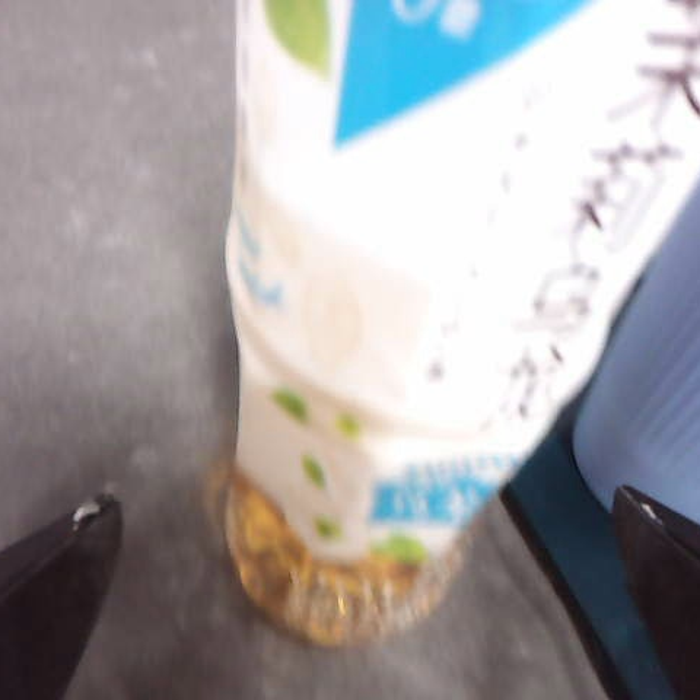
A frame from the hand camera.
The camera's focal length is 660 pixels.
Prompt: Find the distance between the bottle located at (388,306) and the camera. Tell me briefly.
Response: 7.8 cm from the camera.

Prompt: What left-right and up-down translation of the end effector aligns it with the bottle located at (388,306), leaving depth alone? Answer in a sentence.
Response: You'd go 0.1 cm right and 4.8 cm up.

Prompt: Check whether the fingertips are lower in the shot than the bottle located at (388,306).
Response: Yes.

